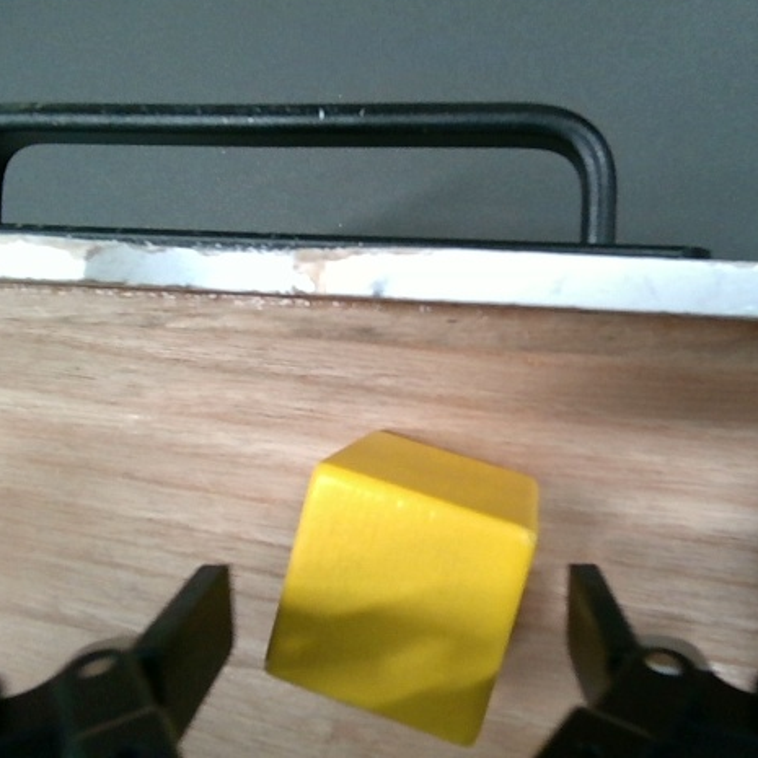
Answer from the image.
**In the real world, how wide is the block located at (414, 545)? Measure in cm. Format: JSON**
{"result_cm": 4.9}

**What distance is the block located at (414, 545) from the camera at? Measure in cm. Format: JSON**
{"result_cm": 13.2}

